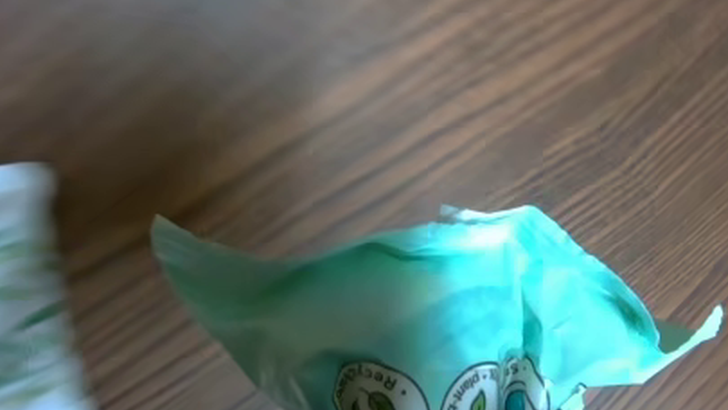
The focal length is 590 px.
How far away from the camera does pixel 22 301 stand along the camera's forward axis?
0.592 feet

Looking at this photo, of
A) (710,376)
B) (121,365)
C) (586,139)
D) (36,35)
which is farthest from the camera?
(710,376)

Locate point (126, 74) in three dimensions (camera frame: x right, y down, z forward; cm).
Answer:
(-6.9, -3.8, 18.1)

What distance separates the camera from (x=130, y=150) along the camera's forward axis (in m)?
0.185

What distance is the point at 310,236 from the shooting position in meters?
0.203

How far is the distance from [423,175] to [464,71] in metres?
0.039

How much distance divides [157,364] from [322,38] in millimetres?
120

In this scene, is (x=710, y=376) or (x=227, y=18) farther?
(x=710, y=376)

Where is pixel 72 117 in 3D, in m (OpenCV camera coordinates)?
(-0.084, -0.025, 0.180)

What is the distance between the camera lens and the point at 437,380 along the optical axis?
67mm

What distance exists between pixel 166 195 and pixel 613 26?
0.558 feet

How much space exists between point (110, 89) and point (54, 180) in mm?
32

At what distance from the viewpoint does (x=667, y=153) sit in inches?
9.07

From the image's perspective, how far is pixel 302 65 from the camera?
0.628 ft

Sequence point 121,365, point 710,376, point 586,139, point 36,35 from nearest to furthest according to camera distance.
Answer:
point 36,35 → point 121,365 → point 586,139 → point 710,376

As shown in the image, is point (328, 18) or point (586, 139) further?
point (586, 139)

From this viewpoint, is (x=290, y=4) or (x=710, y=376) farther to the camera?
(x=710, y=376)

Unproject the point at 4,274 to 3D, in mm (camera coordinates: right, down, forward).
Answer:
(-102, 20, 178)

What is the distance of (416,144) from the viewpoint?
205mm

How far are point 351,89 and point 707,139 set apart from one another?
0.506 feet

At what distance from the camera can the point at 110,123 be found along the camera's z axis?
0.183 metres

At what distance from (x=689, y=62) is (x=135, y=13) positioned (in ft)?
0.664

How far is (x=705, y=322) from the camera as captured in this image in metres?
0.253
